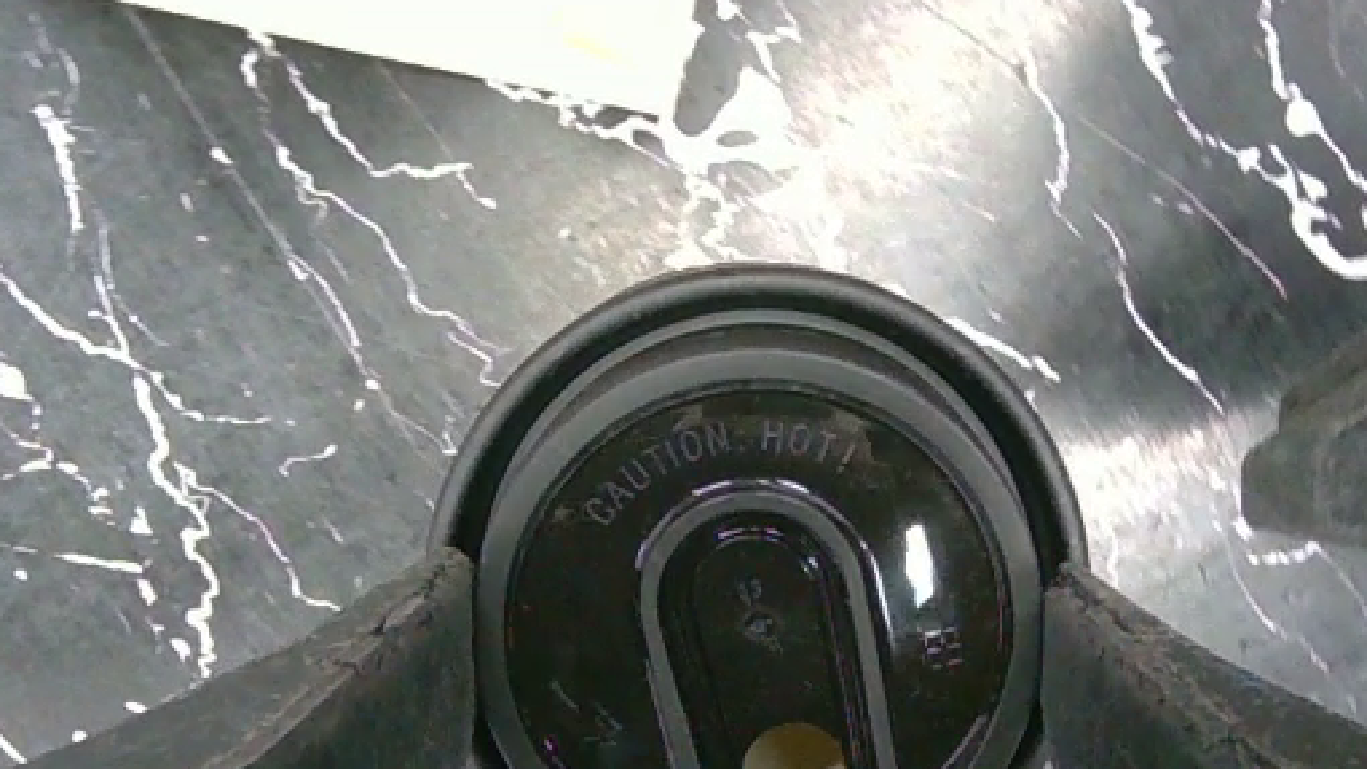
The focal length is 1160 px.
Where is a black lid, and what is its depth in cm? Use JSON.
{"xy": [762, 507], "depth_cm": 13.9}
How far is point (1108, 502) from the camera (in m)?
0.265
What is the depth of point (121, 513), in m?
0.258
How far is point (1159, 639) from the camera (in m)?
0.111
